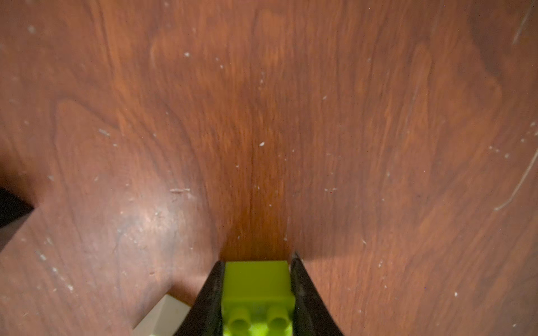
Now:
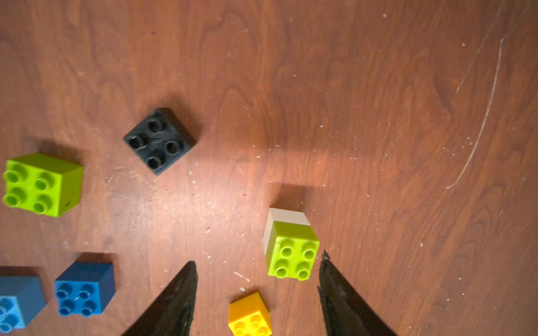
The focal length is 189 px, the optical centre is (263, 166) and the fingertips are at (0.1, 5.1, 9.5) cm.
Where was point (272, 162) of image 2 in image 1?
[185, 217]
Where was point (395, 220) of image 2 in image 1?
[413, 268]
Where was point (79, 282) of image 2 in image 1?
out of view
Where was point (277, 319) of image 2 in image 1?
out of view
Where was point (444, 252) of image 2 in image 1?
[491, 297]
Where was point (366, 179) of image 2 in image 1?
[359, 218]
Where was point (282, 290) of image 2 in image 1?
out of view
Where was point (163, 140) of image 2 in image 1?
out of view
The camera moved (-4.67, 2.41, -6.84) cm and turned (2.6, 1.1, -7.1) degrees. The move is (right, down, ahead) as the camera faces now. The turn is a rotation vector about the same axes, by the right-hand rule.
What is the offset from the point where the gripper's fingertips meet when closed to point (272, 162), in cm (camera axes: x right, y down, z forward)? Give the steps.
Match in image 1: (185, 217)
Lens distortion: small
Without the rotation = (185, 217) rotated by (-2.6, -1.1, 7.1) degrees = (173, 216)
Disparity in x = 173 − 272 = -99 px
Pixels from centre = 173 − 263 = -90 px
Depth = (focal length × move right − pixels from centre × move ahead) / disparity = (189 × (-4.67) − (-90) × (-6.84)) / (-99) = (-882.63 − 615.6) / (-99) = -1498.23 / (-99) = 15.1 cm
Right of the camera = (x − centre x) × depth / focal length = (272 − 263) × 15.1 / 189 = 0.7 cm
Down from the camera = (y − centre y) × depth / focal length = (162 − 166) × 15.1 / 189 = -0.3 cm
Offset = (right, down, depth) − fingertips = (0.7, -0.3, 15.1) − (0.1, 5.1, 9.5) = (0.6, -5.4, 5.6) cm
Between the fingers? no
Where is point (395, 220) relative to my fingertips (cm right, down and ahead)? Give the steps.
Match in image 1: (413, 268)
Lens distortion: small
Without the rotation = (413, 268) rotated by (-2.6, -1.1, 7.1) degrees = (397, 296)
Disparity in y = 296 − 220 = 76 px
Pixels from centre = 296 − 166 = 130 px
Depth = (focal length × move down − pixels from centre × move ahead) / disparity = (189 × 2.41 − 130 × (-6.84)) / 76 = (455.49 − (-889.2)) / 76 = 1344.69 / 76 = 17.7 cm
Right of the camera ≈ 12.4 cm
Down from the camera ≈ 4.7 cm
Offset = (right, down, depth) − fingertips = (12.4, 4.7, 17.7) − (0.1, 5.1, 9.5) = (12.3, -0.4, 8.2) cm
Between the fingers? no
